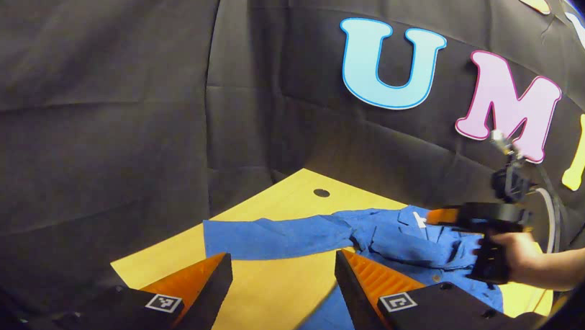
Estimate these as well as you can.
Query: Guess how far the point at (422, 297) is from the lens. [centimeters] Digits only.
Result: 6.6
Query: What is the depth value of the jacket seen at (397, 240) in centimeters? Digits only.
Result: 44.7
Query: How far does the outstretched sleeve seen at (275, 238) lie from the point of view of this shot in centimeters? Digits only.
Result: 42.3
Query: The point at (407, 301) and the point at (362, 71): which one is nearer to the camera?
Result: point at (407, 301)
